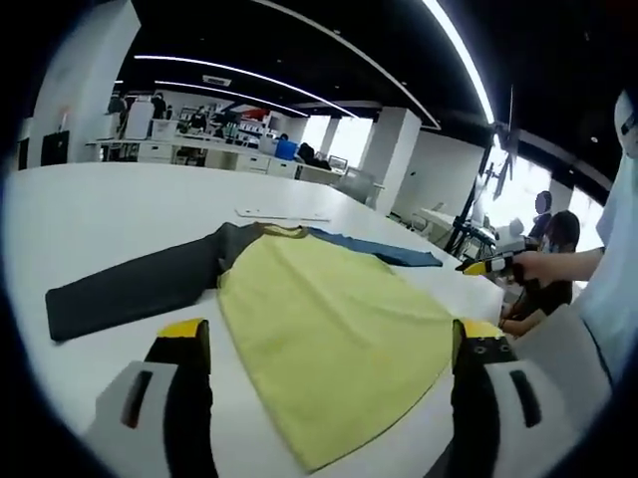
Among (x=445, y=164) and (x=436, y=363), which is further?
(x=445, y=164)

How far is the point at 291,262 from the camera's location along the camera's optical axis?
361 millimetres

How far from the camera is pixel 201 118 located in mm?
4168

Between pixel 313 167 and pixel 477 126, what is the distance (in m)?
3.609

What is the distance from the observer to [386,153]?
416.6 cm

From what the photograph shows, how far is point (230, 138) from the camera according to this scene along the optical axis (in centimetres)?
480.9

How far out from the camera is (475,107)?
8.315ft

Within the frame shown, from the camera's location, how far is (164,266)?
0.231 m

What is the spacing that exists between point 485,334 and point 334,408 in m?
0.151

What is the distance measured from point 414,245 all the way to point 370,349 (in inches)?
22.22

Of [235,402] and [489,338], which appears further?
[235,402]

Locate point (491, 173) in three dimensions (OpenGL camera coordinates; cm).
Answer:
(148.1, 54.7, -143.1)

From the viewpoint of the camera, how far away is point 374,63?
2.399 metres

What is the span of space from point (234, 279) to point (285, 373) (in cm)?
15.4

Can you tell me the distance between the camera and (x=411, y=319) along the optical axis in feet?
1.015

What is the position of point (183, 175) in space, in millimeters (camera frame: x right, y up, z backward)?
(-562, 225, -651)

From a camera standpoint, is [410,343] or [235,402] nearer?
[235,402]

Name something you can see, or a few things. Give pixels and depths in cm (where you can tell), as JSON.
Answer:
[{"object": "garment", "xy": [328, 329], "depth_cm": 24.6}, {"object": "dark grey sleeve", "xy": [130, 289]}]
